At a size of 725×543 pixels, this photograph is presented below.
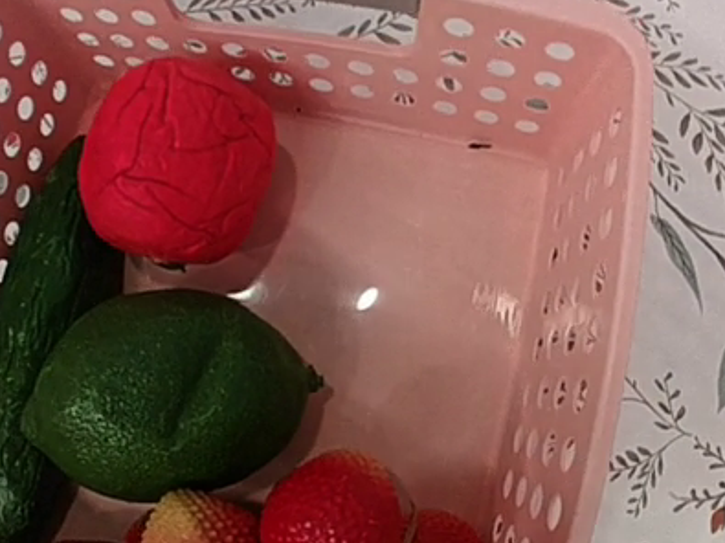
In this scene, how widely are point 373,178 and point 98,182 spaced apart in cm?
10.0

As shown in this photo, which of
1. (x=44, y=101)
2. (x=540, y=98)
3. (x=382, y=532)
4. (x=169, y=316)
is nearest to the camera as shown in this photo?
(x=382, y=532)

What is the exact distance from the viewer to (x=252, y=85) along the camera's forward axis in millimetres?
223

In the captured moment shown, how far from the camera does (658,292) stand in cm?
22.0

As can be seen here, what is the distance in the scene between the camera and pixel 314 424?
212mm

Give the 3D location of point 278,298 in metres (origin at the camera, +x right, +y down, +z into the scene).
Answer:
(-0.030, 0.009, 0.221)

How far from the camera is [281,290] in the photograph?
0.222 meters

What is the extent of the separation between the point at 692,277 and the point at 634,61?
108 mm

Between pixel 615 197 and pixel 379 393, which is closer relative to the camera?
pixel 615 197

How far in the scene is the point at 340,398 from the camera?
0.702 feet

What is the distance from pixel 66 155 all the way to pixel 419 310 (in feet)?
0.464

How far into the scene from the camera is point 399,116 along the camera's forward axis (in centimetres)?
22.4

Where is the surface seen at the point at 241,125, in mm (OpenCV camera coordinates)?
(-36, -44, 181)

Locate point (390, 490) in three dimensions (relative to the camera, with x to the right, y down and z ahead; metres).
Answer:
(0.007, 0.055, 0.151)

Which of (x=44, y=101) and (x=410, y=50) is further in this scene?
(x=44, y=101)

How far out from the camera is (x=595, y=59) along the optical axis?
16.2 cm

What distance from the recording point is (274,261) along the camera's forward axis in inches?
8.83

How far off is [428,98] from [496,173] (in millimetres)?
41

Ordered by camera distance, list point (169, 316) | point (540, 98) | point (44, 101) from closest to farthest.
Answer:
point (169, 316) → point (540, 98) → point (44, 101)

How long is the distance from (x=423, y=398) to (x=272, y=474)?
59mm

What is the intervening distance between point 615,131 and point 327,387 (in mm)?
126

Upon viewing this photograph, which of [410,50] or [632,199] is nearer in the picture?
[632,199]

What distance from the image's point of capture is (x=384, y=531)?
0.142 metres
